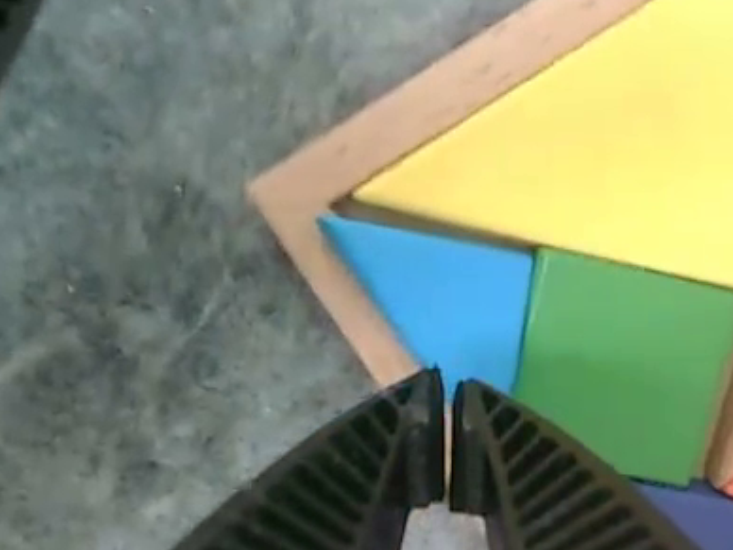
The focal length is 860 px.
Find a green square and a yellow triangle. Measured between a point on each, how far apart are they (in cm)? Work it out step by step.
Green square: at (630, 348), depth: about 14.2 cm
Yellow triangle: at (650, 150), depth: about 13.6 cm
Offset across the image: about 3.2 cm
Depth offset = 14.2 - 13.6 = 0.6 cm
Total distance = sqrt(offset across the image^2 + depth offset^2) = sqrt(3.2^2 + 0.6^2) = 3.3 cm
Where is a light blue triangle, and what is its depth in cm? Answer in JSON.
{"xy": [452, 295], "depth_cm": 13.7}
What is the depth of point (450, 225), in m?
0.14
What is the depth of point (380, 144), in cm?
13.3
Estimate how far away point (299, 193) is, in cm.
13.3
